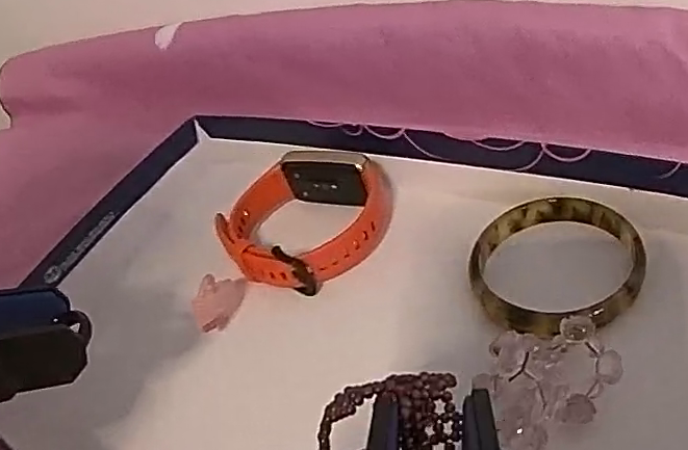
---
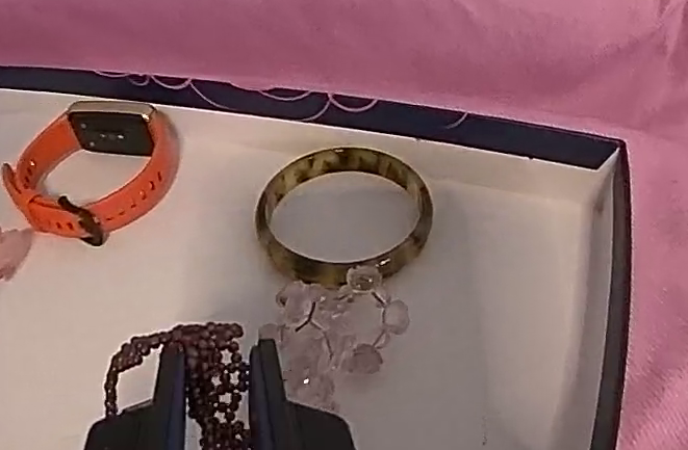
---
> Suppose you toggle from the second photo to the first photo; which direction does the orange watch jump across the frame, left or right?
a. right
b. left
a. right
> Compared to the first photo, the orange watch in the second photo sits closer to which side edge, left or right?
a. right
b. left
b. left
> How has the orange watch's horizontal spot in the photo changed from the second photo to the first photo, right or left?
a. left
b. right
b. right
